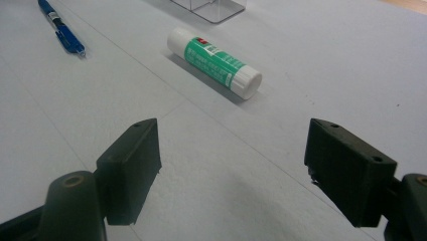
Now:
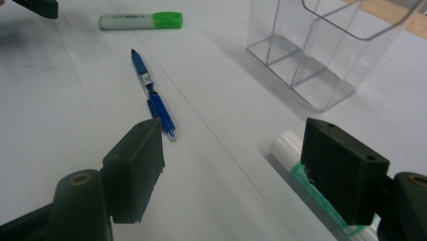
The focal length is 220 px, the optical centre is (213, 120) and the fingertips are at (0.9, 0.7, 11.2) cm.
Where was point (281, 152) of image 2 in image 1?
[175, 43]
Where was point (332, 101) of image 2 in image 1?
[225, 16]
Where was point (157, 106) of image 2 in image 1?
[66, 35]
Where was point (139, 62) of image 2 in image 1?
[45, 4]
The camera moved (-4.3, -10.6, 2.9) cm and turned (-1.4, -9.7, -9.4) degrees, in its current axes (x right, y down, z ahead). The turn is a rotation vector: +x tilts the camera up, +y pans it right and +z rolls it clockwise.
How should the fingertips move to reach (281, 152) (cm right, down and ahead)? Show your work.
In image 1: (175, 43)
Lens distortion: small
With the camera's turn undone = (175, 43) rotated by (1.4, 9.7, 9.4) degrees = (226, 36)
Parallax in y = 36 − 152 = -116 px
Pixels from centre = 36 − 120 = -84 px
Depth = (focal length × move down − pixels from centre × move ahead) / parallax = (220 × (-10.6) − (-84) × 2.9) / (-116) = (-2332 − (-243.6)) / (-116) = -2088.4 / (-116) = 18.0 cm
Right of the camera = (x − centre x) × depth / focal length = (281 − 213) × 18.0 / 220 = 5.6 cm
Down from the camera = (y − centre y) × depth / focal length = (152 − 120) × 18.0 / 220 = 2.6 cm
From the fingertips = (right, down, depth) − fingertips = (5.6, 2.6, 18.0) − (0.9, 0.7, 11.2) = (4.7, 1.9, 6.8) cm
Would the fingertips close on that exact spot? no
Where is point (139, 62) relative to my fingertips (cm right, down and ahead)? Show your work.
In image 1: (45, 4)
Lens distortion: small
With the camera's turn undone = (45, 4) rotated by (1.4, 9.7, 9.4) degrees = (115, -12)
Parallax in y = -12 − 62 = -74 px
Pixels from centre = -12 − 120 = -132 px
Depth = (focal length × move down − pixels from centre × move ahead) / parallax = (220 × (-10.6) − (-132) × 2.9) / (-74) = (-2332 − (-382.8)) / (-74) = -1949.2 / (-74) = 26.3 cm
Right of the camera = (x − centre x) × depth / focal length = (139 − 213) × 26.3 / 220 = -8.8 cm
Down from the camera = (y − centre y) × depth / focal length = (62 − 120) × 26.3 / 220 = -6.9 cm
From the fingertips = (right, down, depth) − fingertips = (-8.8, -6.9, 26.3) − (0.9, 0.7, 11.2) = (-9.7, -7.6, 15.1) cm
Would the fingertips close on that exact spot? no
